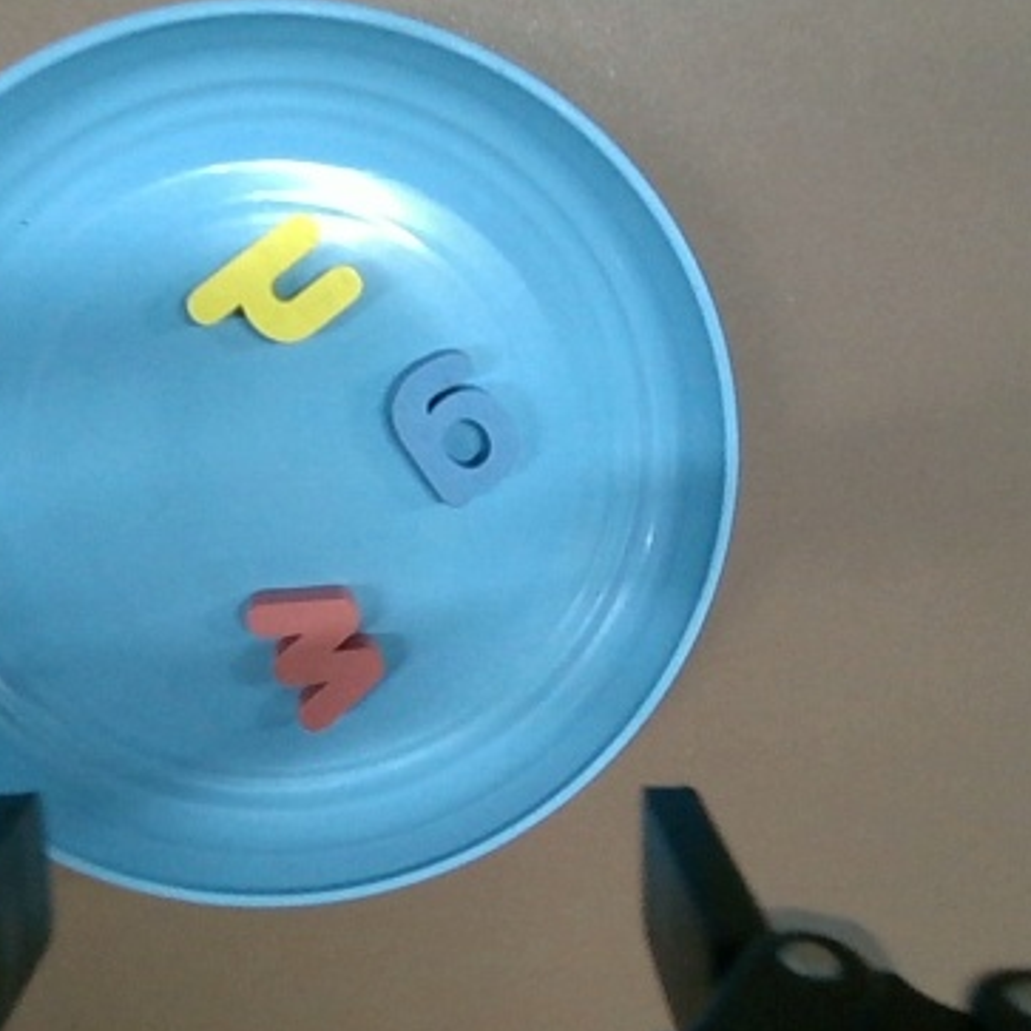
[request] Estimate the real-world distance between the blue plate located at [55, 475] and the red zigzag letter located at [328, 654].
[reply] roughly 7.4 cm
